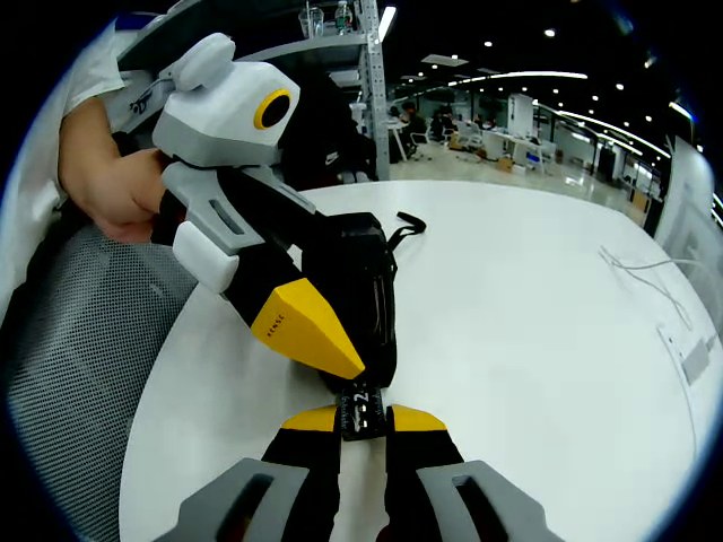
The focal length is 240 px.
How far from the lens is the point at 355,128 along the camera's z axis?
83.0 centimetres

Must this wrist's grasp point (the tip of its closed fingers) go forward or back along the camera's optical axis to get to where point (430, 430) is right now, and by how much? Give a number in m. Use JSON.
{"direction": "back", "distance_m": 0.048}

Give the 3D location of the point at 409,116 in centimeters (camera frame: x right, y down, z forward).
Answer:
(91.0, -346.5, 390.3)

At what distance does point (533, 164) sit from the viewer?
117.95 inches

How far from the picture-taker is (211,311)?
0.212 metres

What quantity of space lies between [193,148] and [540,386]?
9.24 inches

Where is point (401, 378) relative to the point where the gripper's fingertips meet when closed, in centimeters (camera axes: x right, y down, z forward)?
(2.0, -0.2, 2.1)

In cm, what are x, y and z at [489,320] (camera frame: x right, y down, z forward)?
(10.1, 2.6, 17.3)

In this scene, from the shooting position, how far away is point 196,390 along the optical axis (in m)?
0.142

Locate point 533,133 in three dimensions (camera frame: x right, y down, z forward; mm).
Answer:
(3565, -3244, 3308)

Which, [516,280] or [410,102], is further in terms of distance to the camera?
[410,102]

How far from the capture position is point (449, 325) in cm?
17.5

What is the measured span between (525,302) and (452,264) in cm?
8.5

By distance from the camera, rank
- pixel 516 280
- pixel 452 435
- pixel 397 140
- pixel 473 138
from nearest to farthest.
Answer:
pixel 452 435, pixel 516 280, pixel 397 140, pixel 473 138

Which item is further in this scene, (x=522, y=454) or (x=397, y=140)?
(x=397, y=140)

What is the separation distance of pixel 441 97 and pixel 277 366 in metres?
6.082

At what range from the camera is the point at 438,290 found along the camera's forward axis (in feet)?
0.679

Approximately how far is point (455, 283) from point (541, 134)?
5750mm

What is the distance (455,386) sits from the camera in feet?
0.444

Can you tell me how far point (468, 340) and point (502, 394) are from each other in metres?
0.050

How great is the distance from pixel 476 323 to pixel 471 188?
364 mm

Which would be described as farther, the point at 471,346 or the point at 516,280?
the point at 516,280

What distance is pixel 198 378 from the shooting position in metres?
0.150

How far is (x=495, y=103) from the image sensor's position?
3581 millimetres

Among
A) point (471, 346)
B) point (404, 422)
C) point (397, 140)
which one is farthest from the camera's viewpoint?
point (397, 140)

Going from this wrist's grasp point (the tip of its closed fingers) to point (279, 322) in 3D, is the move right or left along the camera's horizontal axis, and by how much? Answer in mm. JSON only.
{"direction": "left", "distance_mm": 36}

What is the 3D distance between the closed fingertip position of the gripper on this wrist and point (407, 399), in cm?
2.5
